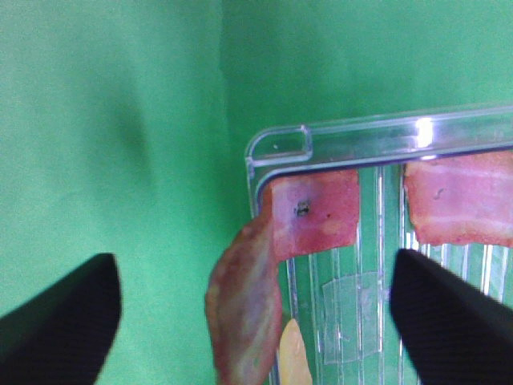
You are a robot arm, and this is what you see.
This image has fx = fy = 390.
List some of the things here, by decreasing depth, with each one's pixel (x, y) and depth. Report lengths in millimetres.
- clear plastic tray: [338, 297], 202 mm
- yellow oval piece: [293, 369], 198 mm
- pink meat slice: [464, 200], 182 mm
- pink meat slice: [314, 212], 181 mm

